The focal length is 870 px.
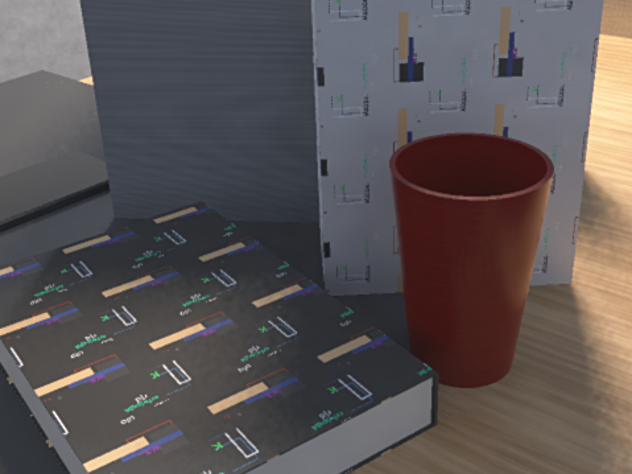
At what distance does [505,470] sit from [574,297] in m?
0.156

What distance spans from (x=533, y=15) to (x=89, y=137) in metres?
0.454

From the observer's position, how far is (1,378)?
476 mm

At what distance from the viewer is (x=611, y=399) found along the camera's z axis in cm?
44.4

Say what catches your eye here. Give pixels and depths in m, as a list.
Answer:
- cup [467,248]: 0.404 m
- phone [5,201]: 0.650 m
- book [195,371]: 0.423 m
- box [450,54]: 0.463 m

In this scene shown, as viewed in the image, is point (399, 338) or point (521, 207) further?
point (399, 338)

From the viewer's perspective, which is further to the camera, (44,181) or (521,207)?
(44,181)

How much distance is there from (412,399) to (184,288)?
14.9 cm

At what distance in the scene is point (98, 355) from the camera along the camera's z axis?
43.7 cm

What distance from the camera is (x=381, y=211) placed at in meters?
0.507

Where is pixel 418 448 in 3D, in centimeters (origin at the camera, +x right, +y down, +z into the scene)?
(4.9, 10.0, 41.8)

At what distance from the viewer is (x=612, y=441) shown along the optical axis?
41.7 cm

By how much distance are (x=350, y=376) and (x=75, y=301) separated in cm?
16.6

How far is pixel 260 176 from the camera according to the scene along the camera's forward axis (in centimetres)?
60.7

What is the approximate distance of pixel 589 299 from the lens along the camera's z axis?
20.59 inches

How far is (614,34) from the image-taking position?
98.6 cm

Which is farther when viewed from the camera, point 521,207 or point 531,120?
point 531,120

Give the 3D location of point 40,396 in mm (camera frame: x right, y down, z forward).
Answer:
(-130, 75, 410)
